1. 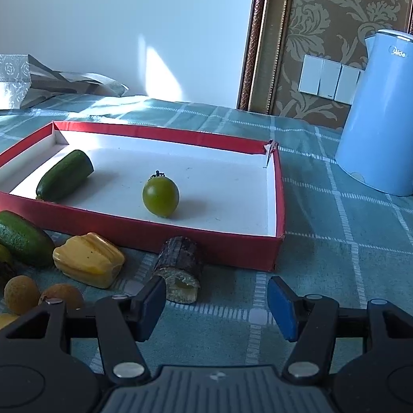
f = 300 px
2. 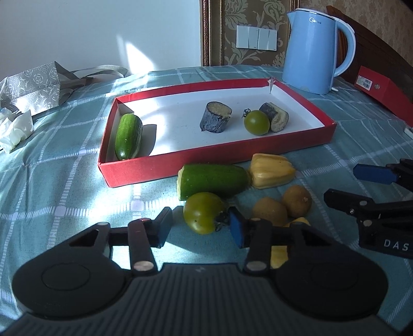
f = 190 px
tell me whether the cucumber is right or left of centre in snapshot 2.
Left.

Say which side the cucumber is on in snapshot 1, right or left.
Left.

